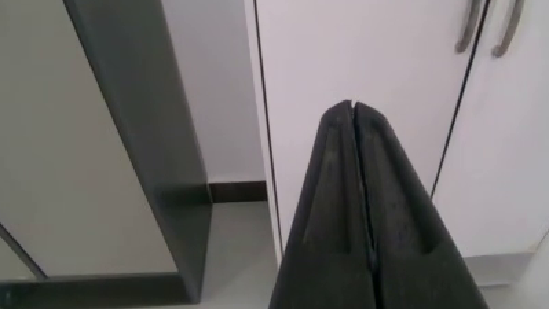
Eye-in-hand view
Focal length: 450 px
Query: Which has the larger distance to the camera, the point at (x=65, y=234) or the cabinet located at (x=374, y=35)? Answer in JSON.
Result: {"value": "point at (x=65, y=234)"}
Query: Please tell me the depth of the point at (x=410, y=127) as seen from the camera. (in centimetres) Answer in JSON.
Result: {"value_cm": 64.0}
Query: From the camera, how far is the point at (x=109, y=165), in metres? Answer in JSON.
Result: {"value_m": 0.701}
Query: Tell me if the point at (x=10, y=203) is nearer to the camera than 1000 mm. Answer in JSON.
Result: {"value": true}
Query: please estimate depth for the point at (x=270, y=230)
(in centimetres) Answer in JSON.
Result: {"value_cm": 115.9}
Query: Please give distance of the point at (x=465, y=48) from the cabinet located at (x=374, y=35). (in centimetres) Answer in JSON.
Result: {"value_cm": 11.9}
